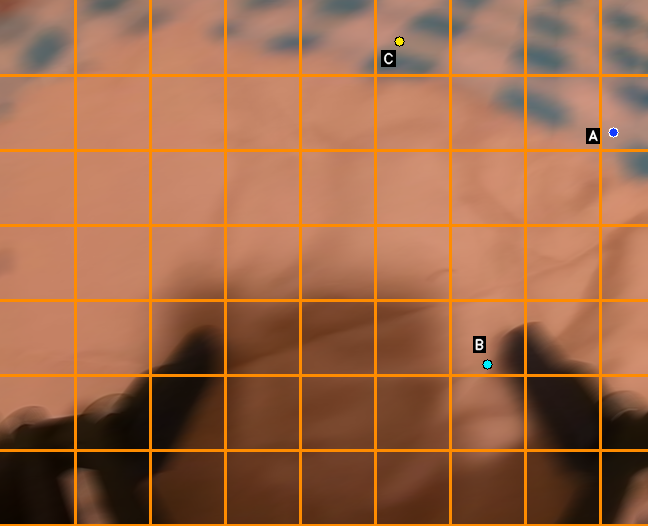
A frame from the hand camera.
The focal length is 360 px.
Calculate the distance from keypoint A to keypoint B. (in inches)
9.0
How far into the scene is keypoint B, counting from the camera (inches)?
3.9
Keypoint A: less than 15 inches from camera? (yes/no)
yes
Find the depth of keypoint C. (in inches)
10.7
